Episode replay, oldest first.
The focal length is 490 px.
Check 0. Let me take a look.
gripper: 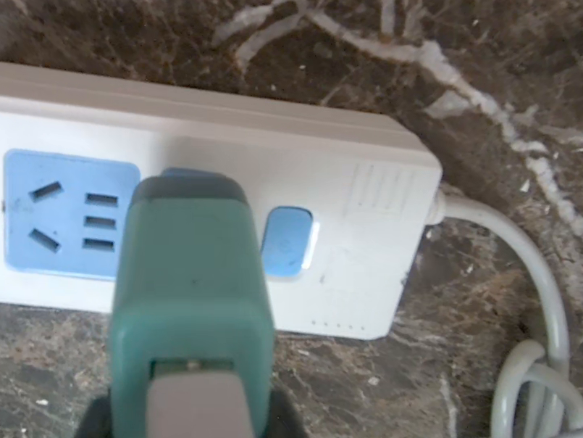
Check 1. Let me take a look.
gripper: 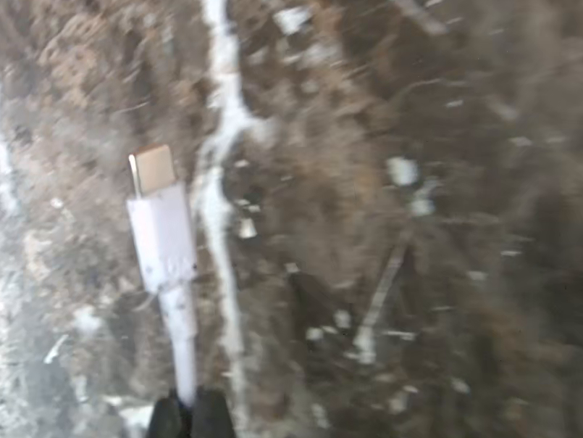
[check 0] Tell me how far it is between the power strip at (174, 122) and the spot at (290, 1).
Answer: About 0.050 m.
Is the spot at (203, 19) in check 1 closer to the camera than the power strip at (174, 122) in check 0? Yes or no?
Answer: No.
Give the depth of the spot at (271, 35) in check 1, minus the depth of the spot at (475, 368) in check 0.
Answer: -0.050 m.
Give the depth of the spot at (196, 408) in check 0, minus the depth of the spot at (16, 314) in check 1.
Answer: -0.082 m.
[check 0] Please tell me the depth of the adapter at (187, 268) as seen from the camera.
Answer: About 0.081 m.
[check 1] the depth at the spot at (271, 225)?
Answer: About 0.170 m.
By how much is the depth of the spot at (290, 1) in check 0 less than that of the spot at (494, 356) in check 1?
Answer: 0.053 m.
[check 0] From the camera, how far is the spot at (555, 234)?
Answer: About 0.195 m.
